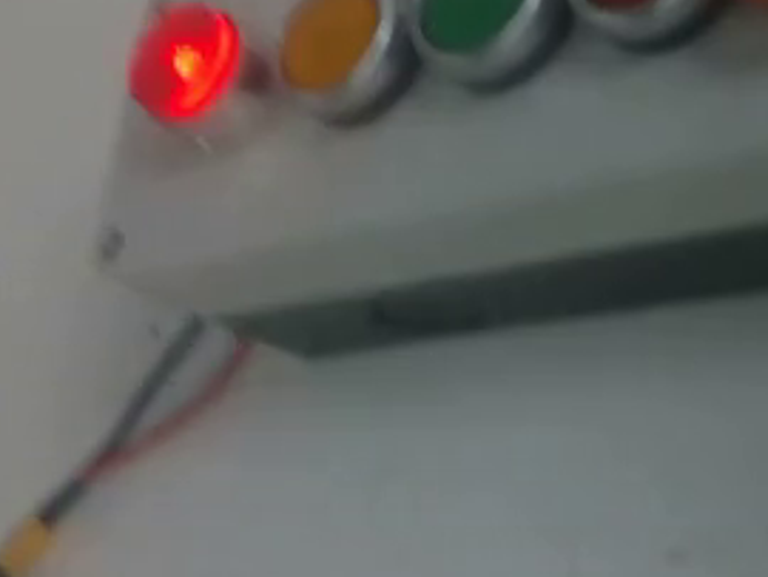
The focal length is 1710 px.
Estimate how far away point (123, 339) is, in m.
0.435
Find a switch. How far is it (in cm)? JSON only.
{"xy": [186, 61], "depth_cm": 33.3}
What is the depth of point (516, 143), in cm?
29.8
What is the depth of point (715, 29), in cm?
28.2
